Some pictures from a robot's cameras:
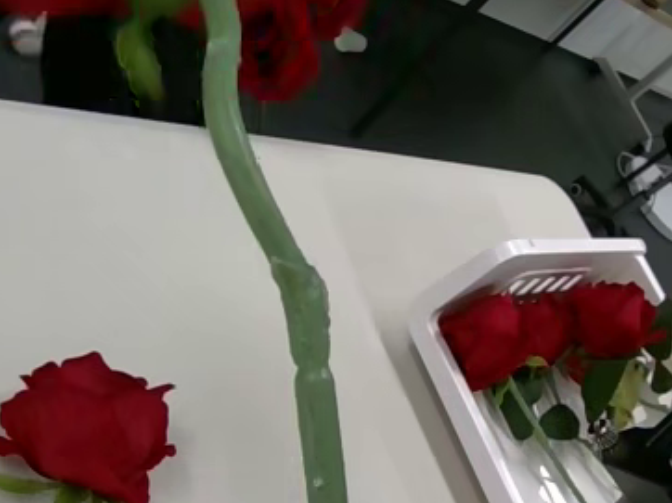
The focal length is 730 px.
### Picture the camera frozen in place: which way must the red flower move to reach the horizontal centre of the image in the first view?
right

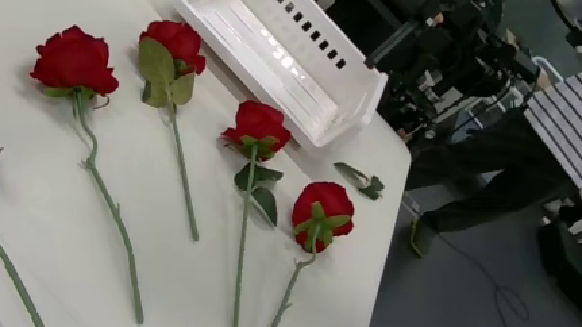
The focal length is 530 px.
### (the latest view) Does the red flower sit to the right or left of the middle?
left

